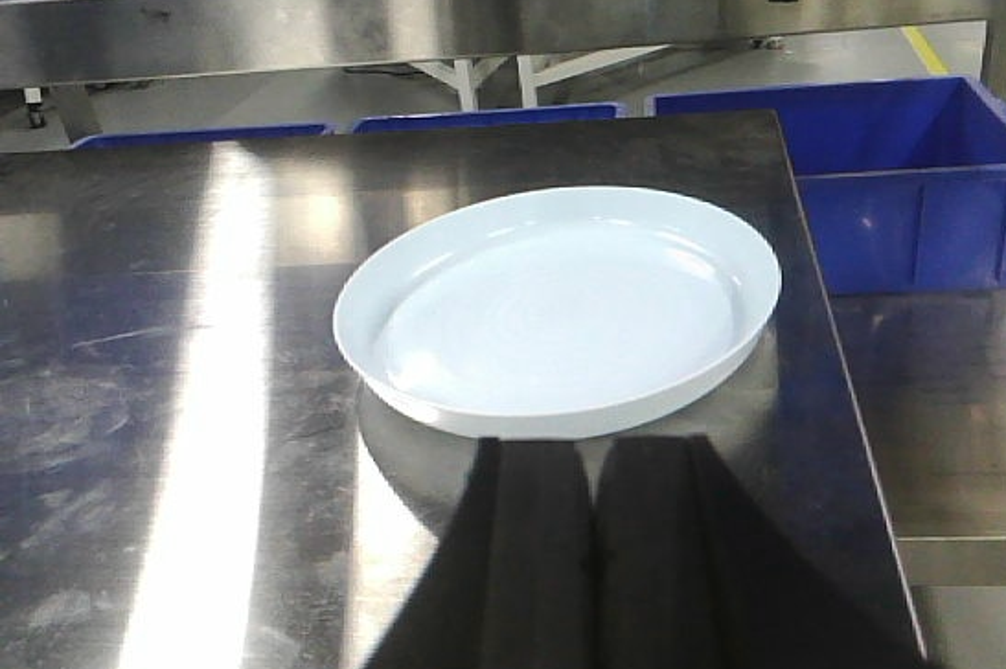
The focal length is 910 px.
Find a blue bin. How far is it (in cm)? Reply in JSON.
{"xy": [916, 173], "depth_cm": 108.0}
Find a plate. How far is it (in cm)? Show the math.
Position in the image: (565, 311)
Edges: (333, 323), (774, 303)
Span in pixels = √((774 − 333)² + (323 − 303)²) = 441 px
Physical span ≈ 17.8 cm
Distance from the camera = focal length × physical span / span in pixels = 910 × 17.8 / 441 = 36.7 cm
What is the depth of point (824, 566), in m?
0.27
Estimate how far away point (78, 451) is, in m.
0.34
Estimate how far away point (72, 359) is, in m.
0.40
